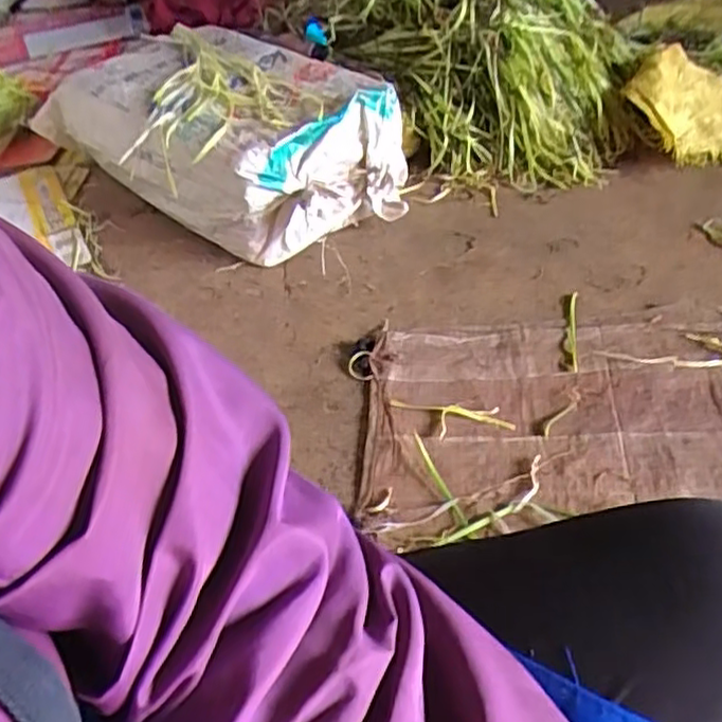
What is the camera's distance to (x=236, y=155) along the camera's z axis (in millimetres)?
1144

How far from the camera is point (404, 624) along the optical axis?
0.864 feet

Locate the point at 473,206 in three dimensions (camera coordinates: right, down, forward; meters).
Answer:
(0.203, -0.277, 1.310)

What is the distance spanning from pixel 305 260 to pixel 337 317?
163 mm

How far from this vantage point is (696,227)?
1.166 m

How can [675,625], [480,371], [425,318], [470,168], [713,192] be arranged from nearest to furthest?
[675,625], [480,371], [425,318], [713,192], [470,168]

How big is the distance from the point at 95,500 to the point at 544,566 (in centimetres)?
20.8

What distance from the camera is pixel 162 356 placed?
260mm

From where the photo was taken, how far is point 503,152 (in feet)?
4.441

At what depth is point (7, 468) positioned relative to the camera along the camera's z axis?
0.586 ft

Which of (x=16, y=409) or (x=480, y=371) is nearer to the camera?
(x=16, y=409)

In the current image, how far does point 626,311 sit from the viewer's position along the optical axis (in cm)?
105.4

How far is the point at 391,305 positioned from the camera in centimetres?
110.9

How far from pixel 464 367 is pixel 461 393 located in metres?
0.052

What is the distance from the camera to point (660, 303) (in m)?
1.058

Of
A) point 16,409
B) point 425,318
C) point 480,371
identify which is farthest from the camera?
point 425,318

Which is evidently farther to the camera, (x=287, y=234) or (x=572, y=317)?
(x=287, y=234)

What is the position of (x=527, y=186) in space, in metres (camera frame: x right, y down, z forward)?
(0.301, -0.314, 1.314)

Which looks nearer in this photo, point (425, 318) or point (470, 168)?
point (425, 318)

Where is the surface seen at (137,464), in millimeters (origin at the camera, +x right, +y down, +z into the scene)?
(-69, 32, 223)

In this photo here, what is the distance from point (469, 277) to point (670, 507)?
84.9cm

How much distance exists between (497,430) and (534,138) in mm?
652

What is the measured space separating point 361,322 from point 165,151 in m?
0.473
